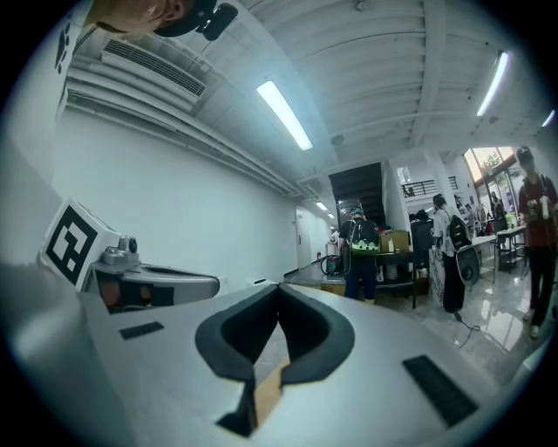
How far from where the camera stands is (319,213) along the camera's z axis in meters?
5.856

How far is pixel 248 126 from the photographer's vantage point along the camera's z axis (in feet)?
5.512

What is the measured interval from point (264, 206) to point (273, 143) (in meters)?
1.269

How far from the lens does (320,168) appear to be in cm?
288.7

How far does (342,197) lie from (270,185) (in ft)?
6.255

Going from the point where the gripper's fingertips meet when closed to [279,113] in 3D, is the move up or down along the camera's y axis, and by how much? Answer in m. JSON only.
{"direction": "up", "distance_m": 1.221}

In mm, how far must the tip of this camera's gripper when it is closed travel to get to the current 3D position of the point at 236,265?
2043

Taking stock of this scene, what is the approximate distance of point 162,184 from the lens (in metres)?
1.201

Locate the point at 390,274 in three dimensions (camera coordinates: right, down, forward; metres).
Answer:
(1.982, 0.964, 1.837)

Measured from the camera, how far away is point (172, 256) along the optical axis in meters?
1.204

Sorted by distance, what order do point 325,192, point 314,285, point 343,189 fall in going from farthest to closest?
point 325,192 → point 343,189 → point 314,285

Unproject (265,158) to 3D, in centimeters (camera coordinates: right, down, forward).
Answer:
(-27.4, -124.5, 248.4)

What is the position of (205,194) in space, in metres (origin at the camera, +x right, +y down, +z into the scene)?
(-1.030, -0.368, 1.678)

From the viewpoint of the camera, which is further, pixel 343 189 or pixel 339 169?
pixel 343 189

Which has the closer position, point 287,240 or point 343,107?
point 343,107

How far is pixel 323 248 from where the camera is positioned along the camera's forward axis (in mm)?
6141

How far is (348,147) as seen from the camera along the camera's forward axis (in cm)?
216.7

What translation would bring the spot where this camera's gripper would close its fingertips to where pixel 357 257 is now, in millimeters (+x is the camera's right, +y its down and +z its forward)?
(961, 400, 1317)

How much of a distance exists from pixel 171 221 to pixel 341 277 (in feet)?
10.261

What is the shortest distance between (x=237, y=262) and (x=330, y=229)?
5.919 meters

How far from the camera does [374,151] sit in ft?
6.696

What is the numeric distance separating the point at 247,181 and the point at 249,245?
1229 millimetres

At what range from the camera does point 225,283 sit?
1.546 metres

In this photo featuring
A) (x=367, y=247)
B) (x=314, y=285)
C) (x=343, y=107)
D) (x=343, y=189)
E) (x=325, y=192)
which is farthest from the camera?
(x=325, y=192)

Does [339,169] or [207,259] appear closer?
[207,259]

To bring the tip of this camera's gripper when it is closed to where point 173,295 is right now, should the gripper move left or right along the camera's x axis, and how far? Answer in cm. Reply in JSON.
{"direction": "left", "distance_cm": 9.6}

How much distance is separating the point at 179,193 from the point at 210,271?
107.6 centimetres
